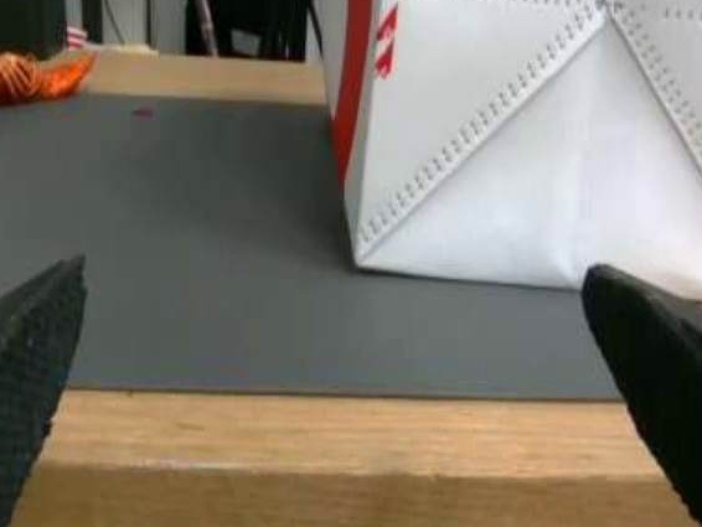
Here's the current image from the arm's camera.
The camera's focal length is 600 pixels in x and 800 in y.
Measured from the camera, the point at (225, 331) is twenty-two centimetres away.
Depth-wise, the point at (189, 4) exceeds the point at (680, 248) by two hundred thirty-one centimetres.
Measured from the camera, the point at (34, 42) is sixty-six centimetres away.
